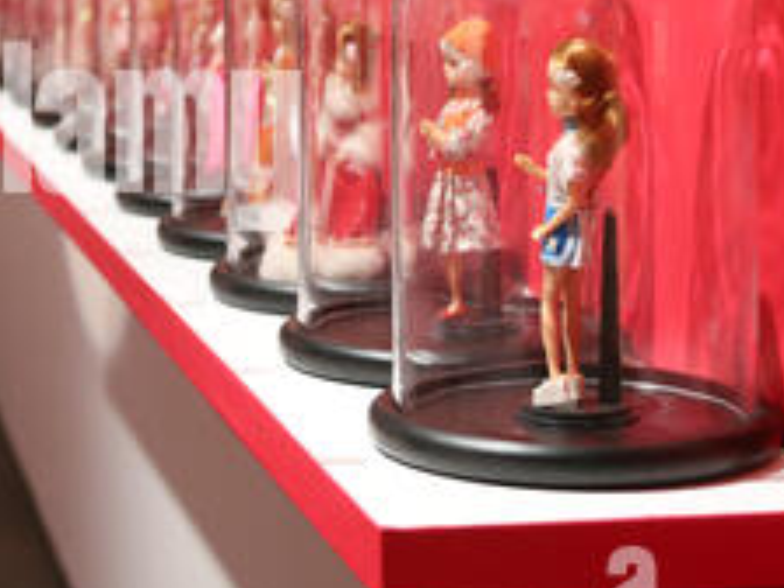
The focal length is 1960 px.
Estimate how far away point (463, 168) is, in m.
1.639
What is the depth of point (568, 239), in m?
1.455
